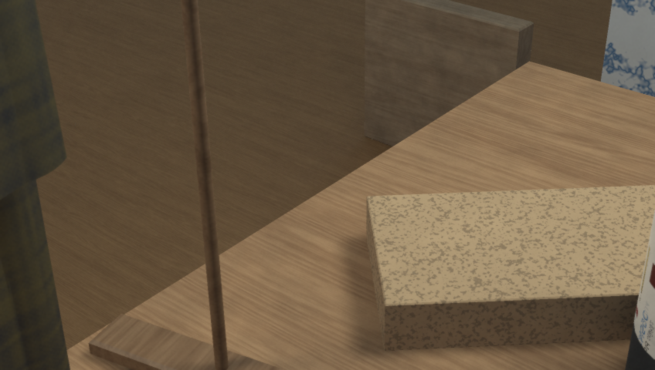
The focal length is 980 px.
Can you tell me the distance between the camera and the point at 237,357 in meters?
0.541

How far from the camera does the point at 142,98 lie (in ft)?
8.718

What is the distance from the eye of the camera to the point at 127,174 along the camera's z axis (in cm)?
230.4

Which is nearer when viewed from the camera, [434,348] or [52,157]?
[52,157]

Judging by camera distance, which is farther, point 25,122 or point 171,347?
point 171,347

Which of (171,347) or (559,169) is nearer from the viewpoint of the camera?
(171,347)

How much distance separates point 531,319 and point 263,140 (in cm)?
191.4

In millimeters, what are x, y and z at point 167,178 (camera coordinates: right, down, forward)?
(-373, -15, 2286)

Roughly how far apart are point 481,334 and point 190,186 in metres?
1.745

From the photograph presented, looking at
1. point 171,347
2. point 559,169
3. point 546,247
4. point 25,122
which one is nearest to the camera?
point 25,122

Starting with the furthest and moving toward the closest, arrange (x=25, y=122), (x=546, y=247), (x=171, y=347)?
1. (x=546, y=247)
2. (x=171, y=347)
3. (x=25, y=122)

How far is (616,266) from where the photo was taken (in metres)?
0.573

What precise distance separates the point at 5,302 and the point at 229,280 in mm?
252

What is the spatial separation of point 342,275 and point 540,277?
0.128m

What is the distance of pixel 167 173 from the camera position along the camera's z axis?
2.305m

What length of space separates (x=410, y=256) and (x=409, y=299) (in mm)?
42

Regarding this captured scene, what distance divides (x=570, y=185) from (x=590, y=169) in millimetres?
31

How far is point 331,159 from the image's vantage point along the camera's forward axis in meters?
2.352

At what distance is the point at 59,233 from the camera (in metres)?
2.094

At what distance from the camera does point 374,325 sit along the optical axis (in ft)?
1.909

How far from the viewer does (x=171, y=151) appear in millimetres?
2398

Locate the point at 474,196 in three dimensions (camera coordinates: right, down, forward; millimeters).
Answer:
(96, 7, 642)

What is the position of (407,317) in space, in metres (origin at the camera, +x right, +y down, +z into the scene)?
(0.045, 0.074, 0.550)
